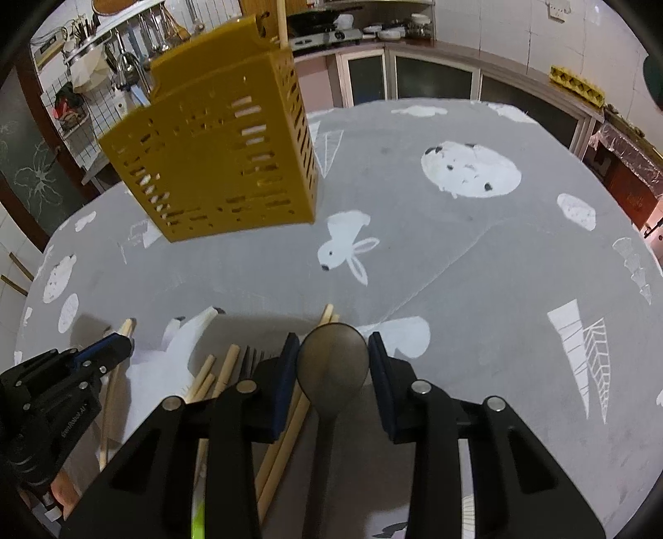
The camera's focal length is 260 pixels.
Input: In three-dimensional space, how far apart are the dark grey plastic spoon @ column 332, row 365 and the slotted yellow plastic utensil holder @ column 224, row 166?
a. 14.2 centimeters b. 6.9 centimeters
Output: a
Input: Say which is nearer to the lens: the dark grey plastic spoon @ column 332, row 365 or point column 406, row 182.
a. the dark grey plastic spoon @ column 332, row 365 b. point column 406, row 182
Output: a
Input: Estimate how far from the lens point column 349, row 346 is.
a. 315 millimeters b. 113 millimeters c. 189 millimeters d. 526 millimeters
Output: b
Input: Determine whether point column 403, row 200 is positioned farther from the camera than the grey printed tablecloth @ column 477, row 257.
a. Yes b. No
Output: a
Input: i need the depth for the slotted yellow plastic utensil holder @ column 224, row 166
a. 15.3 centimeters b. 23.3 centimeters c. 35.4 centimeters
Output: a
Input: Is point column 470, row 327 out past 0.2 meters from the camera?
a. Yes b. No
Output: b
